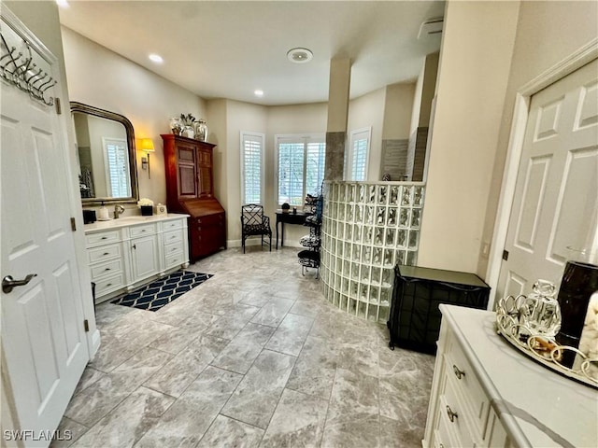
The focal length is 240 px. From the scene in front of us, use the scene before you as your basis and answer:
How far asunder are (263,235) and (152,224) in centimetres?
233

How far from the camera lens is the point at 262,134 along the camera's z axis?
4.91 metres

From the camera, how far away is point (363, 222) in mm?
2375

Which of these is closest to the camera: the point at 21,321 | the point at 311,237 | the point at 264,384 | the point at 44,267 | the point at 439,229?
the point at 21,321

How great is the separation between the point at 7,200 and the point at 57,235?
1.53 feet

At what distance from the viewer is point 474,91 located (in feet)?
6.05

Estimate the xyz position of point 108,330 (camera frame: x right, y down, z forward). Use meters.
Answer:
(-1.74, 0.98, 2.18)

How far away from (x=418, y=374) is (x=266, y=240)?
3.92 meters

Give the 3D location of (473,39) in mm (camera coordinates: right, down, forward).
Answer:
(1317, -1394, 1802)

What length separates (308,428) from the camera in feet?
4.48

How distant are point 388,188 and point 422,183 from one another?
0.94ft

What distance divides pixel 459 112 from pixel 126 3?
3.07 meters

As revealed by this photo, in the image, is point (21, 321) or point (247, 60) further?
point (247, 60)

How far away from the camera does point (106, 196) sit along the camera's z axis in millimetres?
3049

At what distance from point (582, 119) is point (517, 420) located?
4.68 ft

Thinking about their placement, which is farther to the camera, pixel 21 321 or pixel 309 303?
pixel 309 303

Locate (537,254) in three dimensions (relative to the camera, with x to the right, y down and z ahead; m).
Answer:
(1.37, 0.17, 1.37)

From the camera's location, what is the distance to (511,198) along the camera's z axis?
1.65 metres

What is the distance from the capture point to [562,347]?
0.72 metres

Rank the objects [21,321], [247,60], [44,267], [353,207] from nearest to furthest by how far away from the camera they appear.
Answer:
[21,321] → [44,267] → [353,207] → [247,60]

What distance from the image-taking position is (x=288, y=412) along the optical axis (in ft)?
4.80

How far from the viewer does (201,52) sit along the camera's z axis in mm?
2957

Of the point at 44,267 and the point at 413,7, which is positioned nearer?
the point at 44,267
